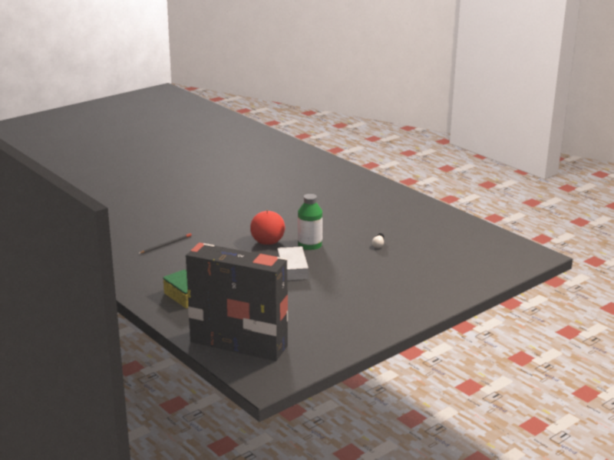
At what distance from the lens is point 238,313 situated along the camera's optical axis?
6.176ft

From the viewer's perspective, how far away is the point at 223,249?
6.206 feet

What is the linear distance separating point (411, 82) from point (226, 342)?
119.34 inches

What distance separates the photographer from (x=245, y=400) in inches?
70.40

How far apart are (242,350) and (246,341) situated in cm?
2.6

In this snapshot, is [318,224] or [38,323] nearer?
[38,323]

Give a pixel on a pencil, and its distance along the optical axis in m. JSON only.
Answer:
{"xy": [166, 243], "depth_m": 2.332}

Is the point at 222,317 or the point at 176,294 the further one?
the point at 176,294

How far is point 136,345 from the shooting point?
304.4 cm

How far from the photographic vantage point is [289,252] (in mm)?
2245

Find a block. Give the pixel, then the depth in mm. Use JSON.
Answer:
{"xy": [295, 262], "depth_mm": 2201}

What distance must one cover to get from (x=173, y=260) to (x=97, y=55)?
123.4cm

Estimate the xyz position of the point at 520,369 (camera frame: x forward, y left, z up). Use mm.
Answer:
(2942, -637, -415)

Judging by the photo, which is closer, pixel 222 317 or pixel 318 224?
pixel 222 317

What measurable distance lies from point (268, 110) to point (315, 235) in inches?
110.34

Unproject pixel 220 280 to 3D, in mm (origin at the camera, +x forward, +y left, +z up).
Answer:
(1865, 163, -96)

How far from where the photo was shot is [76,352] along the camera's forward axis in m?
1.58

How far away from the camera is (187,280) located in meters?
1.89

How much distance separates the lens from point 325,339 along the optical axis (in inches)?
77.52
